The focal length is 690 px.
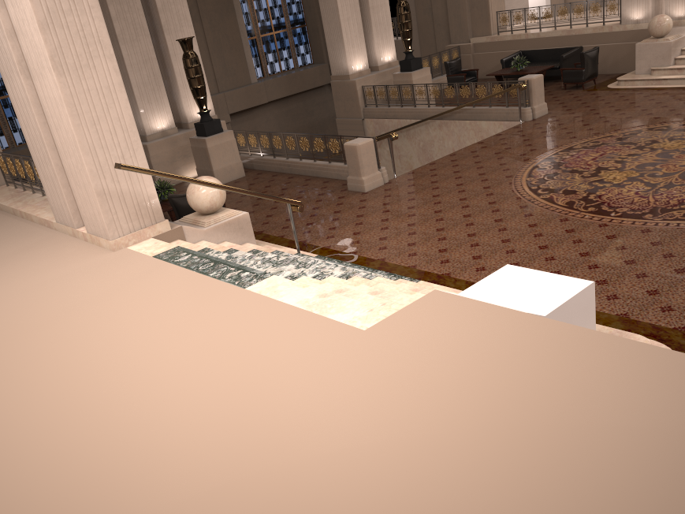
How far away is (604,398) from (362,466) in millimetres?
1361

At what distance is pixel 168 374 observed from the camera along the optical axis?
4.88m

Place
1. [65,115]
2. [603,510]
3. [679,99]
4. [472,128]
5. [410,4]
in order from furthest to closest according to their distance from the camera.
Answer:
[410,4], [472,128], [679,99], [65,115], [603,510]

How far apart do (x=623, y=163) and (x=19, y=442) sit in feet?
30.8

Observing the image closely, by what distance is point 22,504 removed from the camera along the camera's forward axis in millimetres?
3740

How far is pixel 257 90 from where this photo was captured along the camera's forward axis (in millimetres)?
23793

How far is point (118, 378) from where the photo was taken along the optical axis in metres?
4.95

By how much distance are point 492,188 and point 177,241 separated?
498cm

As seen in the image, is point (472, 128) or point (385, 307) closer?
point (385, 307)

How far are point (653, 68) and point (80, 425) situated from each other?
49.6 ft

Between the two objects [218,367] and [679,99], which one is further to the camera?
[679,99]

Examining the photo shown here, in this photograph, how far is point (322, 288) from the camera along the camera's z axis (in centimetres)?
617

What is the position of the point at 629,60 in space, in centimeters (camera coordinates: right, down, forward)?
(692, -471, 1725)

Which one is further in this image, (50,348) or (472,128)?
(472,128)

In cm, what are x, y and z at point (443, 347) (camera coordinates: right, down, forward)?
(66, 59, 454)

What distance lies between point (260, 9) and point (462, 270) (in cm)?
1904

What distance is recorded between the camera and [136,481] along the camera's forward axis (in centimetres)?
375

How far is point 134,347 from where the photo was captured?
540cm

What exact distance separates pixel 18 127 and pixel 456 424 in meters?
19.5

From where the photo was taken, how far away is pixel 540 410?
3.71 meters

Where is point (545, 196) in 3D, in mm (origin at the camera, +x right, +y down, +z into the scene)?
(2892, -847, 9994)

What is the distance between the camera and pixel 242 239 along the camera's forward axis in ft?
29.4

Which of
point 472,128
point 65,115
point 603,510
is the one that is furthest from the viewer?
point 472,128
